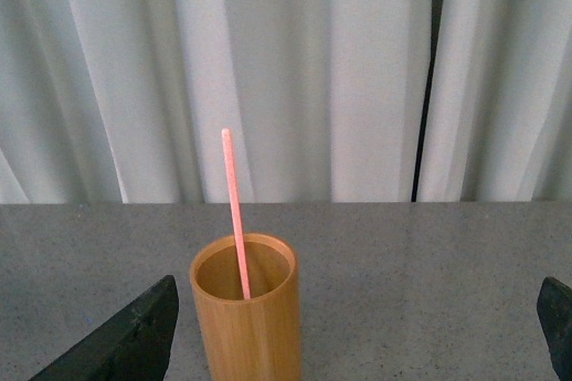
(1) Shift needed to aim at the holder located at 245,323, excluding any forward motion?
Options: left by 56 millimetres and up by 166 millimetres | left by 56 millimetres and down by 166 millimetres | right by 56 millimetres and up by 166 millimetres | right by 56 millimetres and down by 166 millimetres
Solution: left by 56 millimetres and down by 166 millimetres
(2) How far does the arm still need to advance before the fingertips are even with the holder located at 245,323?
Options: 145 millimetres | 368 millimetres | 231 millimetres | 91 millimetres
Solution: 145 millimetres
